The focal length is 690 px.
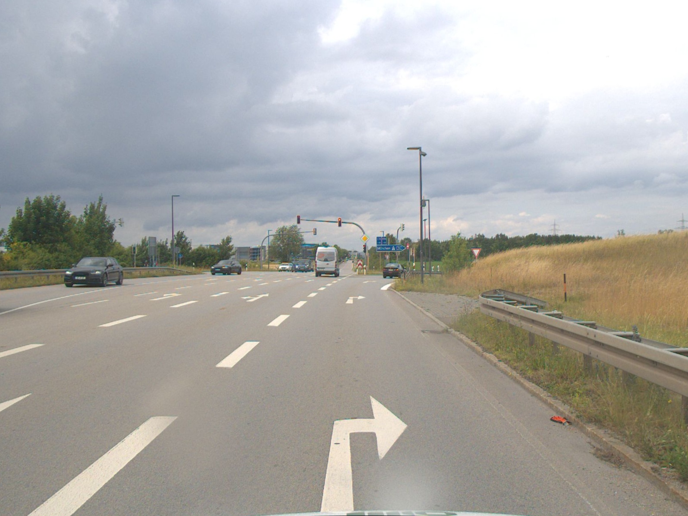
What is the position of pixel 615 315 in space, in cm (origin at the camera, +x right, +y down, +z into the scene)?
(595, 121, 1502)

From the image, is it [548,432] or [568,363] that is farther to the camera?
[568,363]

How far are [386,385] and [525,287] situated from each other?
20294 millimetres

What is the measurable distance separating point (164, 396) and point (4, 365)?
3.59m

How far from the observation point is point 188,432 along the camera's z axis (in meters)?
6.31

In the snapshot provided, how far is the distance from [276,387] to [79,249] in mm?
50706

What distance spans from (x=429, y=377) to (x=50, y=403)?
4.70m

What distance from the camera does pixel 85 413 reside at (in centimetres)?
707

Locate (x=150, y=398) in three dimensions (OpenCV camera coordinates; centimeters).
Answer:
(-218, 151, 788)

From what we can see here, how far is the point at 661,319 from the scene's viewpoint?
13.0m

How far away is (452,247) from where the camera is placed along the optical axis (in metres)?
46.2

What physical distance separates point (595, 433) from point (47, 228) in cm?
5144

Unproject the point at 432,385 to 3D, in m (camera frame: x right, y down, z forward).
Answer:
(1.13, 1.56, 8.84)

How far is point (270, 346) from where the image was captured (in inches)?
498

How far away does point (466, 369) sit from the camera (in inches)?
400

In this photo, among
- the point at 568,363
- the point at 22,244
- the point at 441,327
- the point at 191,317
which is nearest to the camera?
the point at 568,363

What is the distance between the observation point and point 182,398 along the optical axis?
7.85 m

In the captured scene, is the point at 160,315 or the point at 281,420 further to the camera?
the point at 160,315

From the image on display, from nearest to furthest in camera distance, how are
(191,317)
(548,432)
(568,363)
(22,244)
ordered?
(548,432), (568,363), (191,317), (22,244)

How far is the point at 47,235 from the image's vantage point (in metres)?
51.4

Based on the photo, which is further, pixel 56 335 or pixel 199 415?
pixel 56 335

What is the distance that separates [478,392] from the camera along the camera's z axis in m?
8.36

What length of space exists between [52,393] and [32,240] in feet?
154
